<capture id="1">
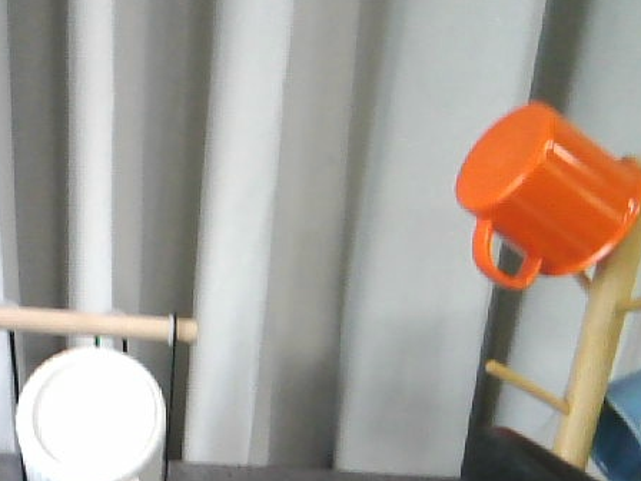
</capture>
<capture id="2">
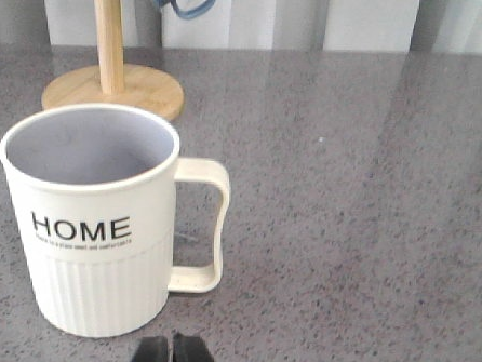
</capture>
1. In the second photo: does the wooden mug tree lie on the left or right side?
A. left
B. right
A
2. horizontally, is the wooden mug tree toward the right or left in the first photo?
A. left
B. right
B
